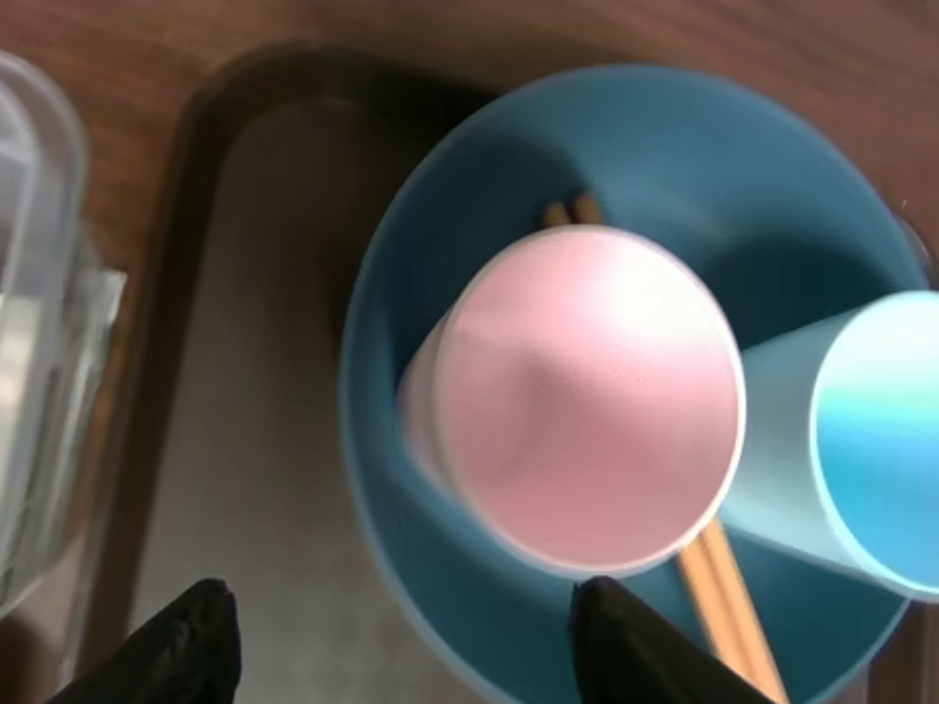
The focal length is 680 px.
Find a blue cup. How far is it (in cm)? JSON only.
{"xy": [923, 447], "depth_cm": 19.9}
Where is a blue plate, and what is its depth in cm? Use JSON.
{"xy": [416, 312], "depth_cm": 21.4}
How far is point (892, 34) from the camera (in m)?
0.29
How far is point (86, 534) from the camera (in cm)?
20.0
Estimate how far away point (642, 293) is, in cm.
16.0
